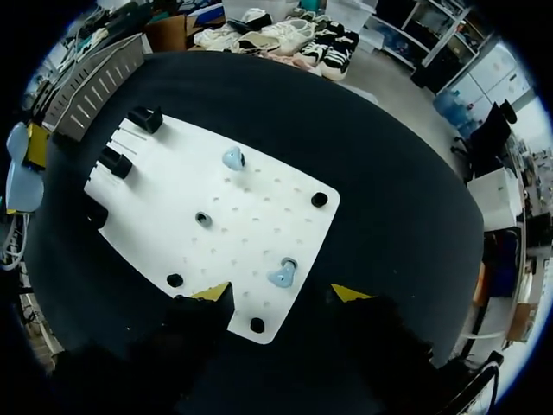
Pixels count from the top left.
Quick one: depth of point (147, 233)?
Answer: Approximately 14.0 cm.
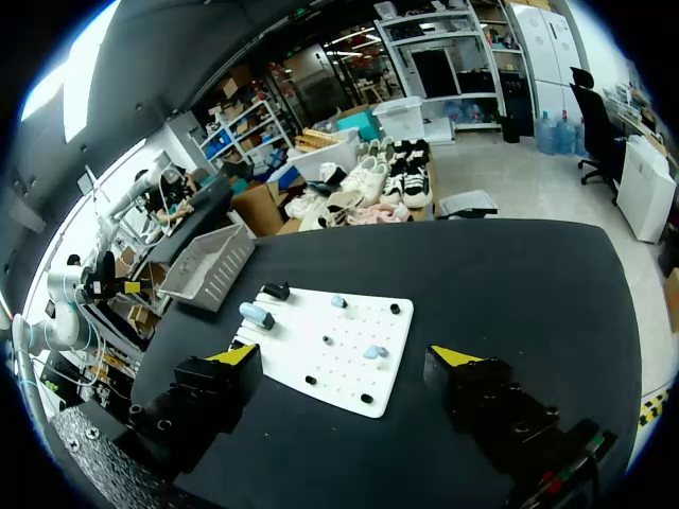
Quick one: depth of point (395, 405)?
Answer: Approximately 21.4 cm.
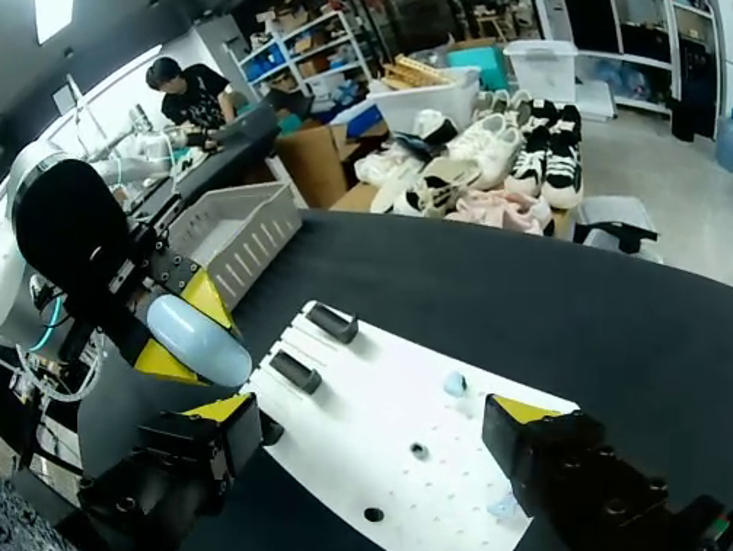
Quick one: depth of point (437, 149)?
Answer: Approximately 85.2 cm.
